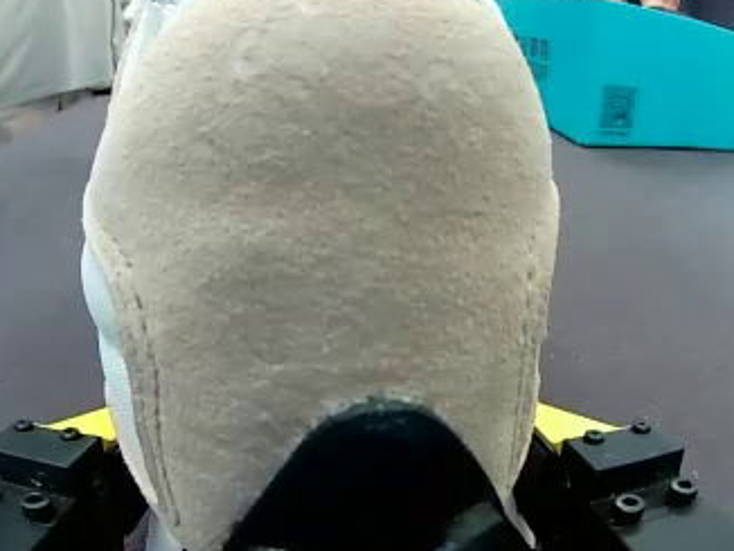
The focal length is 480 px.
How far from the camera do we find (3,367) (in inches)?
5.79

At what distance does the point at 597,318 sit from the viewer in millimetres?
186

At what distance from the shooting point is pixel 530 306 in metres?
0.066

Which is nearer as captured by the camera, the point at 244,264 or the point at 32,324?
the point at 244,264

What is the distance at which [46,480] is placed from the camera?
0.062 meters

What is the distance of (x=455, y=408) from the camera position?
0.208 ft

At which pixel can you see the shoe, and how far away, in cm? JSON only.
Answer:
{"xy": [327, 219], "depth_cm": 5.5}

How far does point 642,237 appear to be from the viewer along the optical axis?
0.247 meters

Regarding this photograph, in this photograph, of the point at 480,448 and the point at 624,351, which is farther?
the point at 624,351

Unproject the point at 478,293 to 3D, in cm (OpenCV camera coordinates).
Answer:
(1.5, 0.2, 6.1)

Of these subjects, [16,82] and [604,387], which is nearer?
[604,387]

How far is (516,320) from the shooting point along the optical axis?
65 millimetres

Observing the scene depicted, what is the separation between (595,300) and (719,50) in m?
0.404

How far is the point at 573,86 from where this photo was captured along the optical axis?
397 millimetres

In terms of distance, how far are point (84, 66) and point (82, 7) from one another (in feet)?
0.419

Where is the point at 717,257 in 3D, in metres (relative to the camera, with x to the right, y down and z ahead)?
(0.209, -0.005, 0.226)

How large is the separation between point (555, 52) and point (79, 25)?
0.871 metres

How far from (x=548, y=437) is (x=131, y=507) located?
9.0 cm
